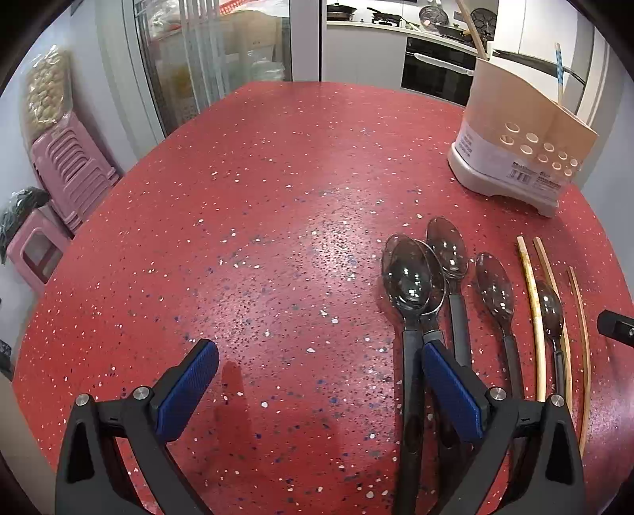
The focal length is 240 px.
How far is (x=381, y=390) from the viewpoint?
0.126 m

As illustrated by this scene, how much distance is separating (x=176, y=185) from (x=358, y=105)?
33.1 cm

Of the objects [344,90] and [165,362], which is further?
[344,90]

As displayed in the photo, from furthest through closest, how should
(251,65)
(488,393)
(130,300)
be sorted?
(251,65) → (130,300) → (488,393)

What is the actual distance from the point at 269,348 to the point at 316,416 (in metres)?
0.049

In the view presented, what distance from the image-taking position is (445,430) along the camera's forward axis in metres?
0.103

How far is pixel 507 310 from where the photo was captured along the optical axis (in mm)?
139

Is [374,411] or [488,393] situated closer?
[488,393]

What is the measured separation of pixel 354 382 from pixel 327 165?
20.9cm

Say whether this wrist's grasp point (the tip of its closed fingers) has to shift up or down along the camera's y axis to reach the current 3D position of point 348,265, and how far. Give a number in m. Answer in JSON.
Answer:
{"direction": "up", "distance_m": 0.039}

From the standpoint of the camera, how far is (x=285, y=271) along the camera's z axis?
0.169 meters

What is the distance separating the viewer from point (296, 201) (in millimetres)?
209

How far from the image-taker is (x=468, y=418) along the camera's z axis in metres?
0.061

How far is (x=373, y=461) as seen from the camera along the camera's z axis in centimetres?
10.3

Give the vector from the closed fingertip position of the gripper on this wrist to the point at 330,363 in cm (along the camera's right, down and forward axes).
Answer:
(0.6, 1.9, 0.5)

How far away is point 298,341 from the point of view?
0.468 ft

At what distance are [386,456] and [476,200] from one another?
0.256 meters

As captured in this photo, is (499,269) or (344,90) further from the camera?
(344,90)

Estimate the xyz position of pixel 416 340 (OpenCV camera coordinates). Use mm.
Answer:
(57, 41, 132)

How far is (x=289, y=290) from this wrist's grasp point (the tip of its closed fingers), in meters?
0.042

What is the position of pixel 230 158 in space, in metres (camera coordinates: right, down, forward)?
(-0.106, -0.133, 0.254)

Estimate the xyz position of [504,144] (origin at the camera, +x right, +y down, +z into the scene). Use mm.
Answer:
(184, -126, 167)

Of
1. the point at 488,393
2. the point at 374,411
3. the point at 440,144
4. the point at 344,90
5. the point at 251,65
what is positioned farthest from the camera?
the point at 251,65

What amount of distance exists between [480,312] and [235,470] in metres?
0.193

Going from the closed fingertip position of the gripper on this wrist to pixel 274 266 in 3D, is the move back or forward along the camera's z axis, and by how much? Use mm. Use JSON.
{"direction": "forward", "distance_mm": 41}

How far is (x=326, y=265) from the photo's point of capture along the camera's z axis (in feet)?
0.565

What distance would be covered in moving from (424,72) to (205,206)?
194.8cm
